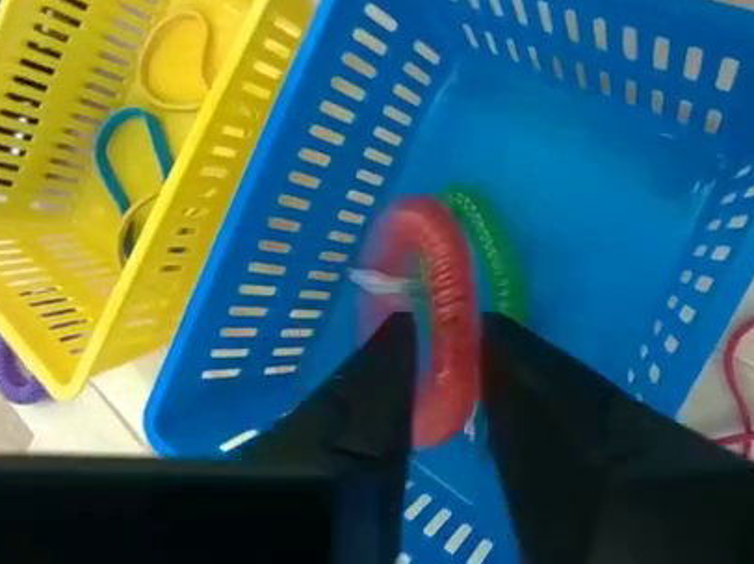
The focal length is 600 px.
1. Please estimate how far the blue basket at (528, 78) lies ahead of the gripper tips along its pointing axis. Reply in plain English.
Something like 87 millimeters.
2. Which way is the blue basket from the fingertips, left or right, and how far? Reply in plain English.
Best guess: 30 millimeters to the right.
